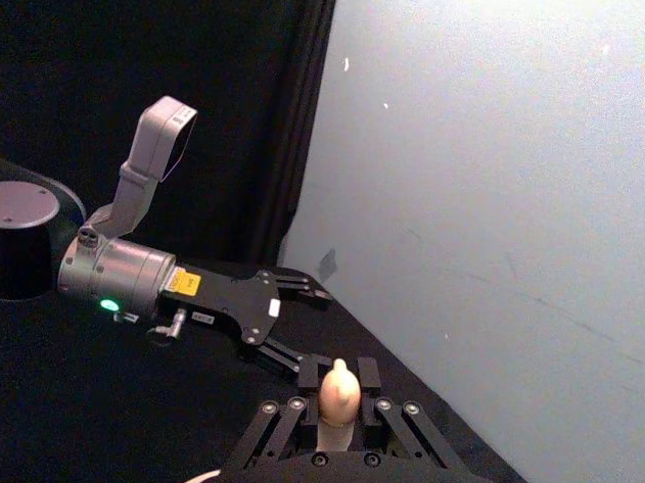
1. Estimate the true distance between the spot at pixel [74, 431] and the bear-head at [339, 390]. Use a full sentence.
The estimated distance from the bear-head at [339, 390] to the spot at pixel [74, 431] is 30.0 centimetres.
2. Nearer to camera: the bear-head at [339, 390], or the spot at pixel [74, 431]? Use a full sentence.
Of the two, the bear-head at [339, 390] and the spot at pixel [74, 431], the one nearest the camera is the bear-head at [339, 390].
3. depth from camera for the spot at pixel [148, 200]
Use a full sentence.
The distance between the camera and the spot at pixel [148, 200] comes out to 28.7 centimetres.
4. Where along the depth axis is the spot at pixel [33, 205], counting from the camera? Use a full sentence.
The distance between the lens and the spot at pixel [33, 205] is 30.0 centimetres.
